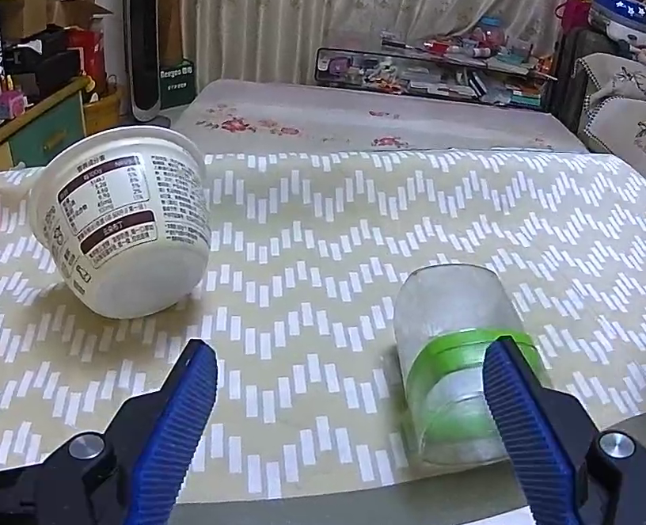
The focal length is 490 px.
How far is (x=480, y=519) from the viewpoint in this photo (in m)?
0.155

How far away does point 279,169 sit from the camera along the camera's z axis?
309mm

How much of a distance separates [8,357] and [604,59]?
2.372 m

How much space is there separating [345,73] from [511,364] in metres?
2.507

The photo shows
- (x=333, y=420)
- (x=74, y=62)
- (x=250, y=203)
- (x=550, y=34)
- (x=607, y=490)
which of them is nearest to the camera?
(x=607, y=490)

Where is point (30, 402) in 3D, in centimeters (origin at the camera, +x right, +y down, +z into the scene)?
(-12.7, 6.3, 17.8)

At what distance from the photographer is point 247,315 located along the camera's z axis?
0.236 m

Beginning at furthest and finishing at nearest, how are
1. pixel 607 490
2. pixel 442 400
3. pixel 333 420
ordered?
1. pixel 333 420
2. pixel 442 400
3. pixel 607 490

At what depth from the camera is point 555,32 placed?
241.2 centimetres

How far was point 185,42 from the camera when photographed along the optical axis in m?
2.522

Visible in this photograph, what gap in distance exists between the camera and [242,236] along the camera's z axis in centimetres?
28.7

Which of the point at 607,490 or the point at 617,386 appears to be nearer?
the point at 607,490

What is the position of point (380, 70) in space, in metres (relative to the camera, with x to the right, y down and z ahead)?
(0.294, -0.992, 2.382)

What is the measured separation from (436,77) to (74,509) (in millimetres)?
2560

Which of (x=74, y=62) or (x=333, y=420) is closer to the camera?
(x=333, y=420)

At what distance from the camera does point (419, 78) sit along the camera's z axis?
2.339 m

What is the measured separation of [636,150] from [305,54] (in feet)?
6.036

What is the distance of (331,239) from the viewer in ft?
0.958

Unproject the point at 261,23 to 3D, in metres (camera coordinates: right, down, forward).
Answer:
(-0.356, -1.332, 2.486)

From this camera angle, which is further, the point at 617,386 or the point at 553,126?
the point at 553,126

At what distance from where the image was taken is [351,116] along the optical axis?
2009 mm

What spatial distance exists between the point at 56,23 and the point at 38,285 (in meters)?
1.977

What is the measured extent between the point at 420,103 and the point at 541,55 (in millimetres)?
942
